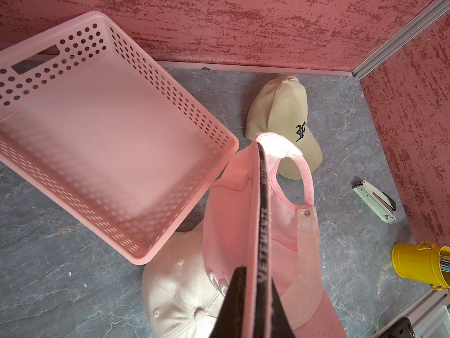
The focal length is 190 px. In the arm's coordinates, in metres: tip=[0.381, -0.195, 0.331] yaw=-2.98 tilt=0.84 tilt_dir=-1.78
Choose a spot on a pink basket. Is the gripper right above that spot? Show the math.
Pink basket: at (170, 88)
Going straight down, the gripper lands at: (197, 245)
Gap right in the picture ≈ -0.068 m
Gap up in the picture ≈ 0.272 m
Picture right, in the arm's axes = (cos(yaw), sin(yaw)) = (cos(-2.98), sin(-2.98)) = (-0.987, -0.161)
Picture up, in the arm's axes = (-sin(yaw), cos(yaw)) = (0.161, -0.987)
Move = gap right × picture right + gap up × picture up = -0.068 × (-0.987, -0.161) + 0.272 × (0.161, -0.987) = (0.111, -0.258) m
Target = tip + move = (0.381, -0.195) + (0.111, -0.258) = (0.492, -0.453) m
Length of the move = √(0.111² + (-0.258)²) = 0.281 m
Lined up (within 0.02 m)? 0.281 ≥ 0.02, so no
